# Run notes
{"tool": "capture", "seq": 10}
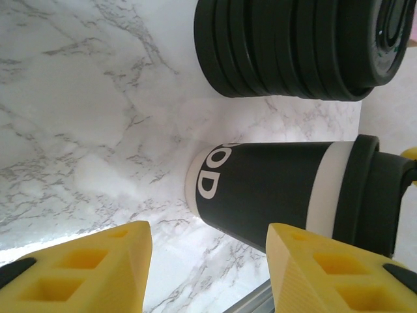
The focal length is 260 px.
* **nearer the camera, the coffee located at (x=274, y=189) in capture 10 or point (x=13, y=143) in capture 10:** Point (x=13, y=143) in capture 10.
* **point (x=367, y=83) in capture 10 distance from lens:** 0.14 metres.
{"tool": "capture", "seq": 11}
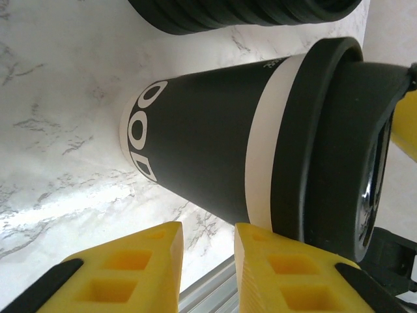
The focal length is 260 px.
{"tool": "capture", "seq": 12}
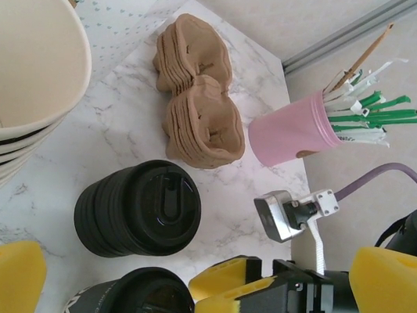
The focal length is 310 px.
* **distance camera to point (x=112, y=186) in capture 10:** 0.14 metres.
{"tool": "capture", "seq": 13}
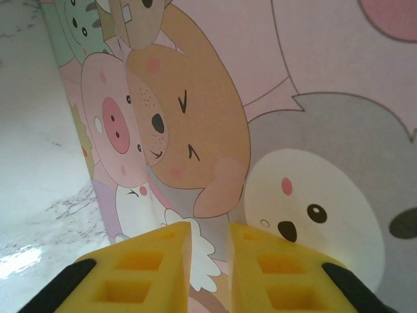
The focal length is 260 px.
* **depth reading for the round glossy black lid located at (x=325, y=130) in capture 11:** 0.07 metres.
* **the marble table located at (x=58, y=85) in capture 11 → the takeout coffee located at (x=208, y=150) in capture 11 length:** 0.08 metres.
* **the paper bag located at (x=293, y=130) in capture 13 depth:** 0.06 metres.
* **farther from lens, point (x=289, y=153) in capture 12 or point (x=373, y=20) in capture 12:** Point (x=373, y=20) in capture 12.
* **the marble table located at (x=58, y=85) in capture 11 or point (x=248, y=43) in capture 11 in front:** The marble table located at (x=58, y=85) in capture 11.
